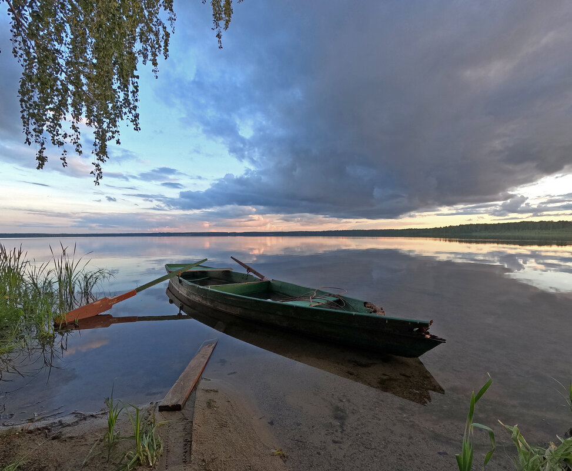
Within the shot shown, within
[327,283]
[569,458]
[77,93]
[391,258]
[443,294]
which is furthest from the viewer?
[391,258]

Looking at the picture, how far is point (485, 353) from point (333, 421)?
4.37m

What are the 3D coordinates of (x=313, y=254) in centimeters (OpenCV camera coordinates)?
(342, 238, 3147)

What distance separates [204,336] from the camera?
698cm

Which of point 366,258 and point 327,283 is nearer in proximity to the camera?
point 327,283

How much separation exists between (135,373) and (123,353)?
49.9 inches

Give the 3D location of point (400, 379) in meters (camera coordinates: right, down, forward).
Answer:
(2.12, 2.67, 4.61)

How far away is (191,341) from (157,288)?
829 cm

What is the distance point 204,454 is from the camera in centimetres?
260

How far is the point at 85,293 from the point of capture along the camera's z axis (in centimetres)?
1117

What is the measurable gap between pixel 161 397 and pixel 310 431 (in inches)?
96.4

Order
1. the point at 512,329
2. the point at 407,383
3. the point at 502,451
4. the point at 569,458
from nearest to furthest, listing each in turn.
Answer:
1. the point at 569,458
2. the point at 502,451
3. the point at 407,383
4. the point at 512,329

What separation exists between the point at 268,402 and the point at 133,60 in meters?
5.92

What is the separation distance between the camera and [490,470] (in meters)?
2.70

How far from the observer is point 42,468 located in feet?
7.76

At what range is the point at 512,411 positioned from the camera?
12.1 ft

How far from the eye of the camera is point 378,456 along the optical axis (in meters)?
2.88

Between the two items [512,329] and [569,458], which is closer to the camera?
[569,458]

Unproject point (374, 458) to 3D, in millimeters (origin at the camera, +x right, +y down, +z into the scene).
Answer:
(1019, 2557, 2852)

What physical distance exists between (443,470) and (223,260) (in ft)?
76.8

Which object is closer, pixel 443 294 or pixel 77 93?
pixel 77 93

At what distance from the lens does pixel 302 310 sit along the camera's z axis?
5957 millimetres

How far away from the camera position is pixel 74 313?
24.4 ft
